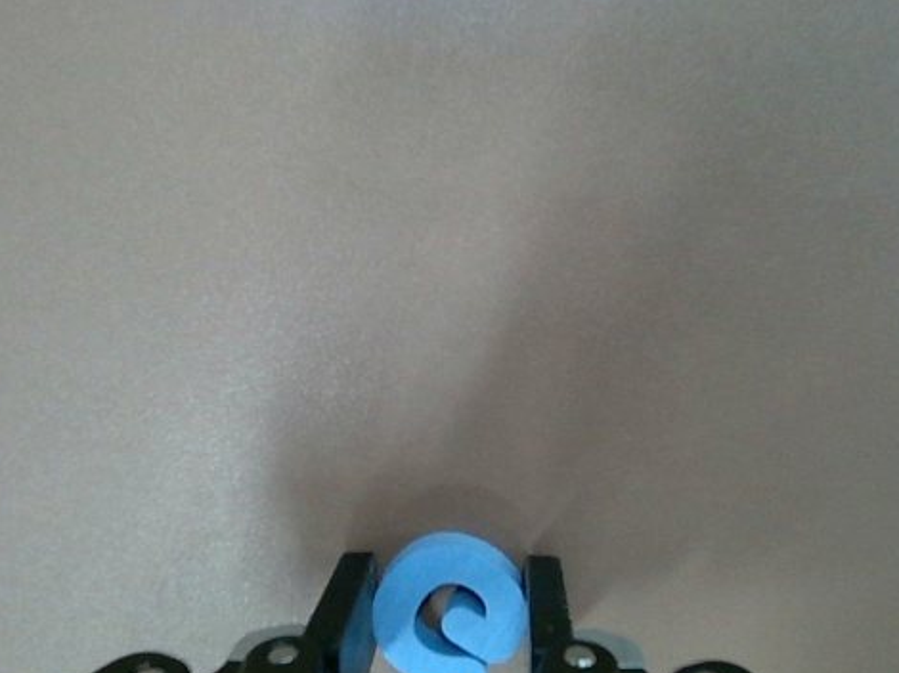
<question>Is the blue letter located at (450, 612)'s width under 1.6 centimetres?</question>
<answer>No.</answer>
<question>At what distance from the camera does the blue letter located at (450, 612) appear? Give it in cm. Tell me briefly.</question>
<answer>Looks like 14.9 centimetres.</answer>
